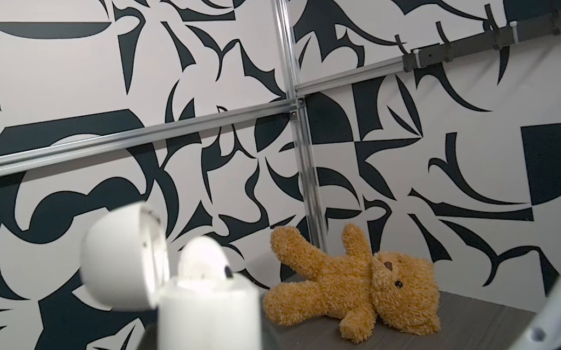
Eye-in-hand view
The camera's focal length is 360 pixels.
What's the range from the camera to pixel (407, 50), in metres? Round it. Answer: That's 0.83 m.
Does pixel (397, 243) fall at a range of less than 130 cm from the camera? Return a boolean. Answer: True
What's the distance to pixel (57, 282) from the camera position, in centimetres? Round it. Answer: Estimated at 59 cm.
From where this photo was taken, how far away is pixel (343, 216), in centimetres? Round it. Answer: Pixel (343, 216) sits about 103 cm away.
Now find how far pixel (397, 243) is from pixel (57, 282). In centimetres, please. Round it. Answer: It's about 75 cm.
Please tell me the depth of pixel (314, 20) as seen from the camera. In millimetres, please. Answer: It's about 957 mm away.
